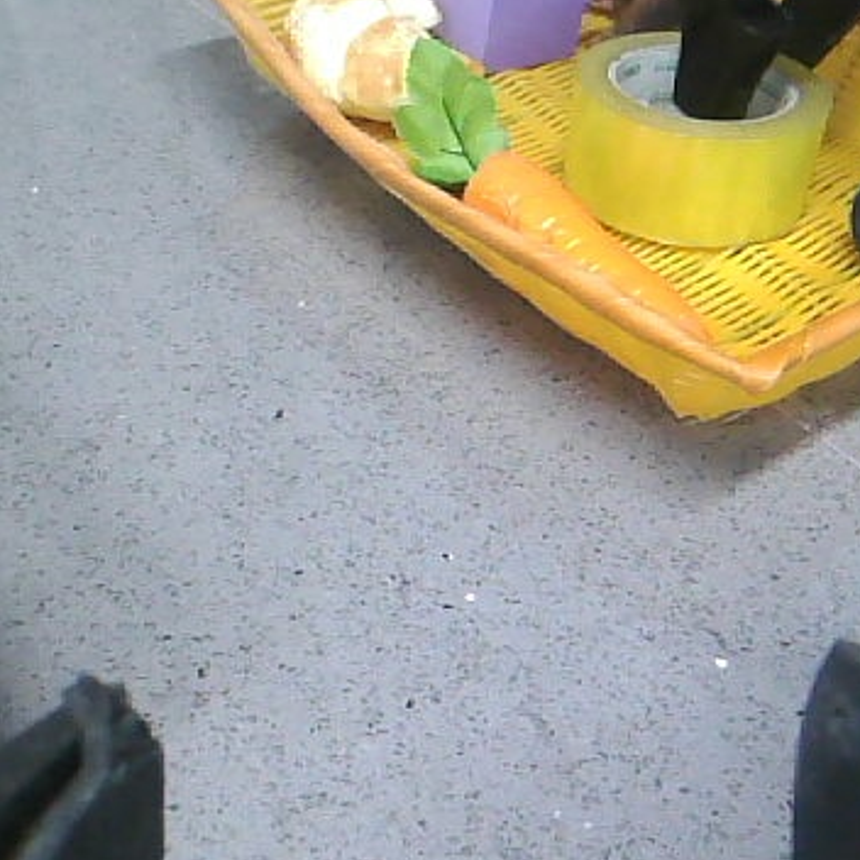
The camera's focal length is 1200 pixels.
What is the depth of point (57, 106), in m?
0.59
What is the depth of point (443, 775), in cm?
33.3
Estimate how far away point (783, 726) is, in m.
0.35
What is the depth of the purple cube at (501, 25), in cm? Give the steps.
Physical size ≈ 7.1 cm
Opposite edges: (440, 25), (580, 25)
Apparent size = 580 − 440 = 140 px
Depth = focal length × physical size / apparent size = 1200 × 7.1 / 140 = 60.9 cm
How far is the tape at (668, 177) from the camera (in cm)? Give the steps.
Physical size ≈ 10.3 cm
Opposite edges: (572, 116), (811, 170)
Apparent size = √((811 − 572)² + (170 − 116)²) = 245 px
Depth = focal length × physical size / apparent size = 1200 × 10.3 / 245 = 50.4 cm
